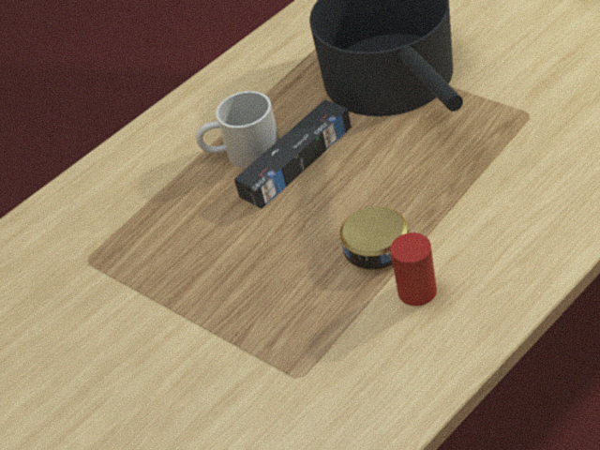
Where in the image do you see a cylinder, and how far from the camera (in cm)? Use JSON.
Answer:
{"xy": [413, 269], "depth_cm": 125.2}

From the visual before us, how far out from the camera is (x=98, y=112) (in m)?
2.80

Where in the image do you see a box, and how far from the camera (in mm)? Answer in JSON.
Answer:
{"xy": [292, 154], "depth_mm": 1474}

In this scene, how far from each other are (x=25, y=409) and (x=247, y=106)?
1.720 feet

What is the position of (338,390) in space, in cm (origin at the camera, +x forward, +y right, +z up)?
(123.4, 4.4, -18.8)

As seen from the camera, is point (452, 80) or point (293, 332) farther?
point (452, 80)

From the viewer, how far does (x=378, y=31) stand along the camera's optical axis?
167.6 cm

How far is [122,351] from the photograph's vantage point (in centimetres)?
133.1

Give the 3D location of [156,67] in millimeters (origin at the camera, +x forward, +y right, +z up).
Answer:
(2890, -384, 419)

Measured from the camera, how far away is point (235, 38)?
2.92 m

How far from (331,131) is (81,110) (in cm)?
145.2

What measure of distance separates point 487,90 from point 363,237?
1.156 ft

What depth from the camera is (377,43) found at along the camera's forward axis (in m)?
1.67

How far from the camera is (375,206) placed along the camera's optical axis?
1378 millimetres

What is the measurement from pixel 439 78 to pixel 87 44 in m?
1.85

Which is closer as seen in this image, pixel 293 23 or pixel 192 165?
pixel 192 165

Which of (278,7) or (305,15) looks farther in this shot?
(278,7)

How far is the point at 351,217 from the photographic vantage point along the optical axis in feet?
4.50

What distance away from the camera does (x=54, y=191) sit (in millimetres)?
1565
